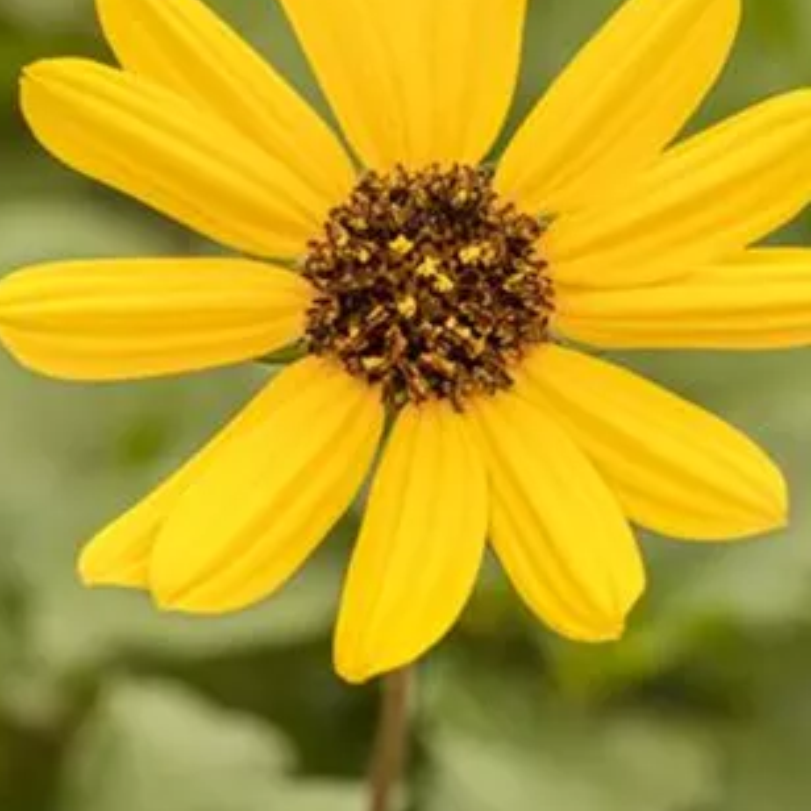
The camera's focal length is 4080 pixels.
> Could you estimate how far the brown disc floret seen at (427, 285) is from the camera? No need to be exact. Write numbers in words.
Thirty-one centimetres.
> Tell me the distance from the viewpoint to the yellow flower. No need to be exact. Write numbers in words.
Thirty-one centimetres.
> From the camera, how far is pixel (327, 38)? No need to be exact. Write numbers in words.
Thirty centimetres.
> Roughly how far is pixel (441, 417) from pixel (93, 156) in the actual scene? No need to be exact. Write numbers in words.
Three centimetres.
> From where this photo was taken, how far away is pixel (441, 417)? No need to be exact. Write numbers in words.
Thirty centimetres.
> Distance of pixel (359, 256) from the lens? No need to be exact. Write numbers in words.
Thirty centimetres.
